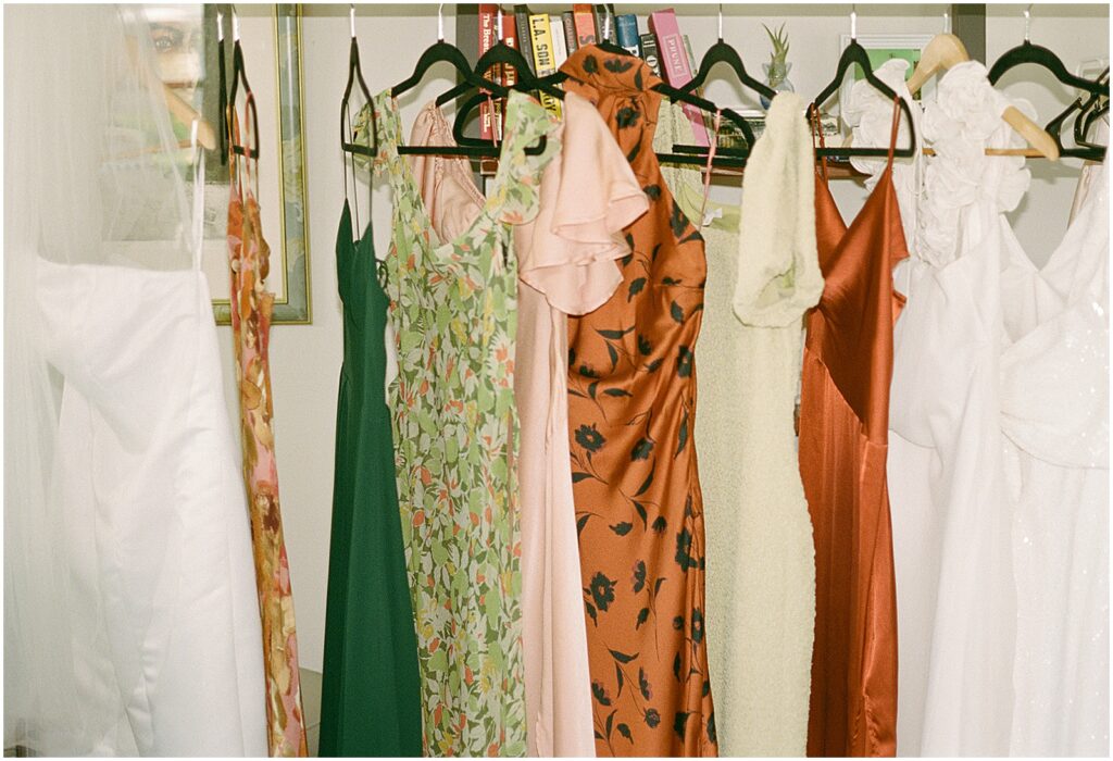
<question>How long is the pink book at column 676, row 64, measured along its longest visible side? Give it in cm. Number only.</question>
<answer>27</answer>
